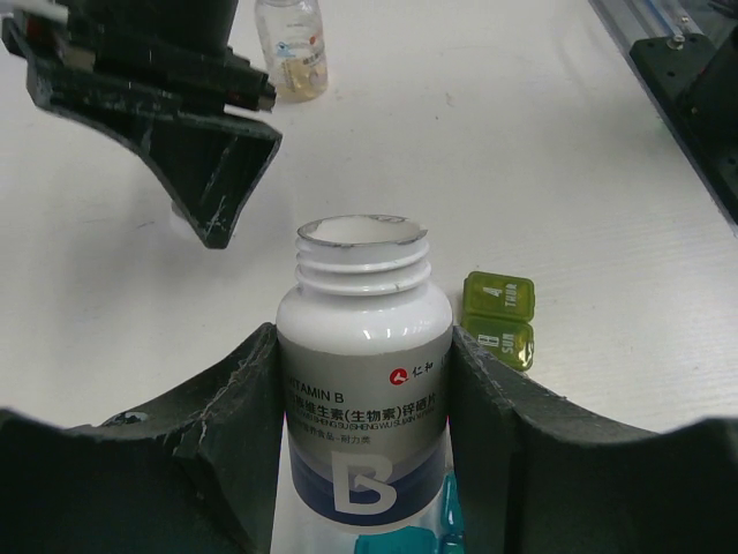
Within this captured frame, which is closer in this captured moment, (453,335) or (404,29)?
(453,335)

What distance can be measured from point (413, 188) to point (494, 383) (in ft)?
0.852

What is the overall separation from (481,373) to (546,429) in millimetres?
35

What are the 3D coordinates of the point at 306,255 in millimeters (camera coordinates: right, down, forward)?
(-16, -6, 113)

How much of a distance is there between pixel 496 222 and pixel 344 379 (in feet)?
0.794

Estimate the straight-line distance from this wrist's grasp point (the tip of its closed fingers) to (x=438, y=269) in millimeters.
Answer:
165

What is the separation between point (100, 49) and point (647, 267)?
12.83 inches

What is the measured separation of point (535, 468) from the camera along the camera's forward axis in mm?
65

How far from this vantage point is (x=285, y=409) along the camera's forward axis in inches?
5.22

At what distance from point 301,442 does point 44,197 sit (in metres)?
0.334

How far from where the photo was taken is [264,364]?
110 millimetres

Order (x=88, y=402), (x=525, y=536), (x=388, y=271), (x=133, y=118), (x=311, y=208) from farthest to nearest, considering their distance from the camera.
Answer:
1. (x=311, y=208)
2. (x=88, y=402)
3. (x=133, y=118)
4. (x=388, y=271)
5. (x=525, y=536)

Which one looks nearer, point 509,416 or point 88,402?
point 509,416

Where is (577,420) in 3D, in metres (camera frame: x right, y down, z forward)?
(0.034, 0.023, 0.074)

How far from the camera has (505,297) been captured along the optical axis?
26.8 cm

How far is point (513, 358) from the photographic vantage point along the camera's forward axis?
0.822 ft

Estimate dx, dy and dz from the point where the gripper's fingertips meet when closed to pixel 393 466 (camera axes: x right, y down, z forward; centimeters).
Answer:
(0.6, 3.2, -2.9)

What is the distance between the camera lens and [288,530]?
0.235m

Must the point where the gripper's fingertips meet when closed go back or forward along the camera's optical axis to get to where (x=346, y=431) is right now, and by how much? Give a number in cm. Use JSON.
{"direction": "back", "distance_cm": 3.3}

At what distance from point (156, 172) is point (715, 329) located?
335 millimetres

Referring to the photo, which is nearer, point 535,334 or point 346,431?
point 346,431

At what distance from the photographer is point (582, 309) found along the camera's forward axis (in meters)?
0.289

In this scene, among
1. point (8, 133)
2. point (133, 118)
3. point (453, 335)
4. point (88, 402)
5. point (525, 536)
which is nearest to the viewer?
point (525, 536)

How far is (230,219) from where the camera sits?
24.9cm

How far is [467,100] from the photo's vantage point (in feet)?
1.246

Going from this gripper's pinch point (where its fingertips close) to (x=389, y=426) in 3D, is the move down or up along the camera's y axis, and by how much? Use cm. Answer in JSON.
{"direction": "down", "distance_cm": 1.9}

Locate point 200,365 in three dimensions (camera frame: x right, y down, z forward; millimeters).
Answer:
(-105, 52, 278)
